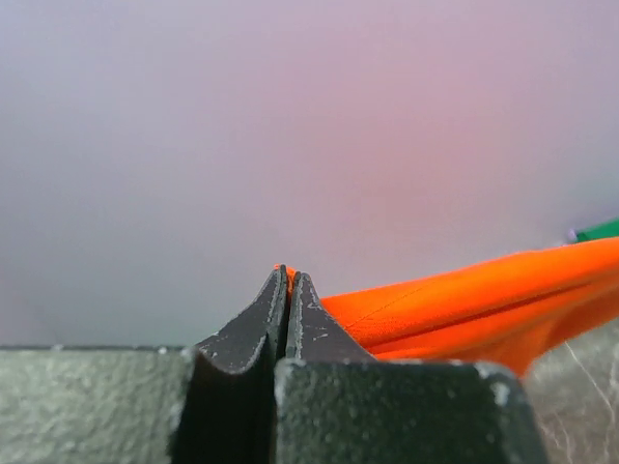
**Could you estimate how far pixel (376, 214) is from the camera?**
Depth: 0.671 metres.

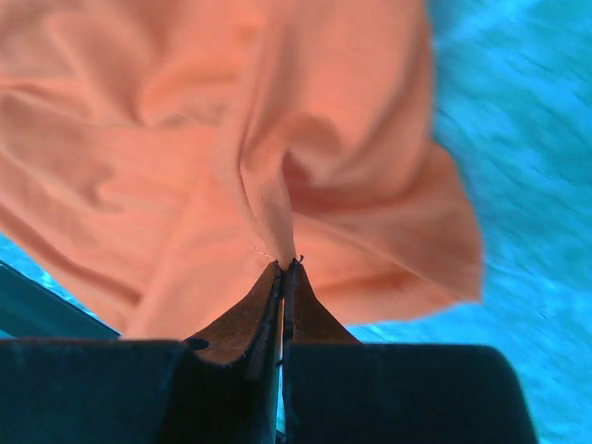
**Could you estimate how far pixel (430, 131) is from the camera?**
Depth: 0.163 metres.

